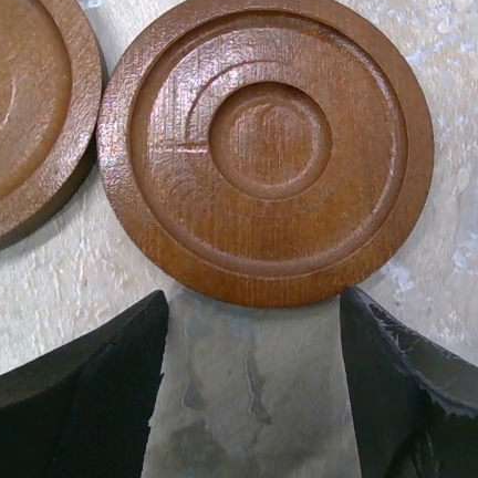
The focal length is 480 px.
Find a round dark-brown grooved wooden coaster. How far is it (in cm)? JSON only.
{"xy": [266, 139], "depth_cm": 15.8}
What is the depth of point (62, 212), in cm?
15.4
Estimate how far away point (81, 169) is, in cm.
15.0
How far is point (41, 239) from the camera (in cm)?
15.2
